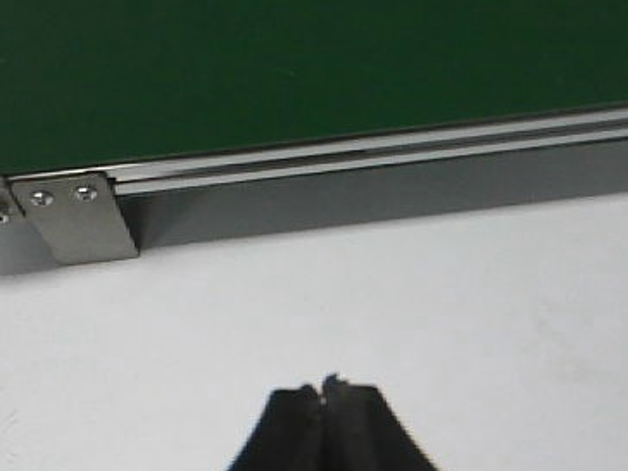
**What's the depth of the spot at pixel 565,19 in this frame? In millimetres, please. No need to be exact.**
340

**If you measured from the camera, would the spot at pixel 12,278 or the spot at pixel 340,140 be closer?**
spot at pixel 340,140

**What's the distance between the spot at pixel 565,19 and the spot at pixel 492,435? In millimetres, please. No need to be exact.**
168

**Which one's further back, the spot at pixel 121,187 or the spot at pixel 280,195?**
spot at pixel 280,195

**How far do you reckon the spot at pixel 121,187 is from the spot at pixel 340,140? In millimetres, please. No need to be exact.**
83

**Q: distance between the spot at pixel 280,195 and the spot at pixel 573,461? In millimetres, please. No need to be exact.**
167

